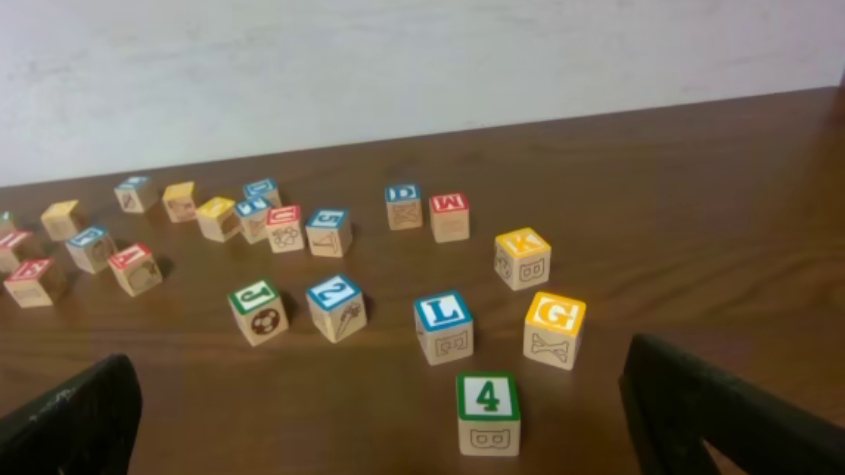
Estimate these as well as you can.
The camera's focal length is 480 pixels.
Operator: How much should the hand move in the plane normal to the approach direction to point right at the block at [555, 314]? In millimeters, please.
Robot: 111 mm right, 103 mm down
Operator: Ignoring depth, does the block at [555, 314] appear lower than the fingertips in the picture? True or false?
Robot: false
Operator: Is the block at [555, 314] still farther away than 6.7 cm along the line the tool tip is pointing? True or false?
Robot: true
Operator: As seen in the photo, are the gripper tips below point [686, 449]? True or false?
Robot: false
